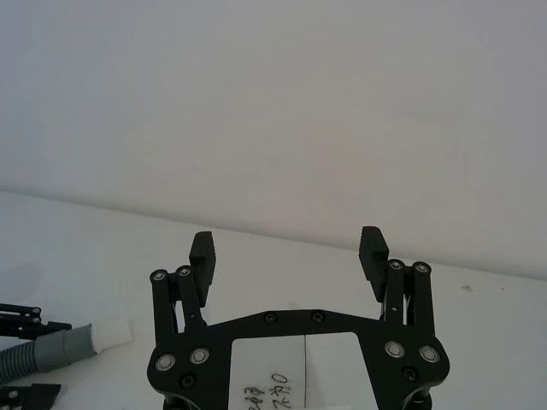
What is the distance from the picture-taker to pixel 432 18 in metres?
0.305

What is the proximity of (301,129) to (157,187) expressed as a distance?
217 mm

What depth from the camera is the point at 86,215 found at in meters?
0.462

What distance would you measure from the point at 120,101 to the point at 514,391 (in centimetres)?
49.9

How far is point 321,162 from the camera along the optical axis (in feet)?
1.306

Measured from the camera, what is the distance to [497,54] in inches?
12.32

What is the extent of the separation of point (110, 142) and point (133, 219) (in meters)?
0.107

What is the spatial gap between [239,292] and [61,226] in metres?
0.259

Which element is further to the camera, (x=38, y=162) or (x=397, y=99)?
(x=38, y=162)

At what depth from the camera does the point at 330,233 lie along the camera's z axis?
1.454 ft

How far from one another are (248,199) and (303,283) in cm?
13.1

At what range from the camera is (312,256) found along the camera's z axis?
0.435 m

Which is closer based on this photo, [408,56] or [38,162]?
[408,56]

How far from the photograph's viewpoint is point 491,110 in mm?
335

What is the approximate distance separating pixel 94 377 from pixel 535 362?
39.1 centimetres

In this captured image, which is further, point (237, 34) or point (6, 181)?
point (6, 181)

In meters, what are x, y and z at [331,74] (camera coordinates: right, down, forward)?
(0.058, -0.135, 0.346)

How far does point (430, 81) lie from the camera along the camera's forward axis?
1.087 ft

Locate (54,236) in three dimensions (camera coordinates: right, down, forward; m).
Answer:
(-0.281, 0.040, 0.424)

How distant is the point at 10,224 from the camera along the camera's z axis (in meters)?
0.437

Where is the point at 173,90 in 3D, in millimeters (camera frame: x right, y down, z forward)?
(-119, -134, 390)
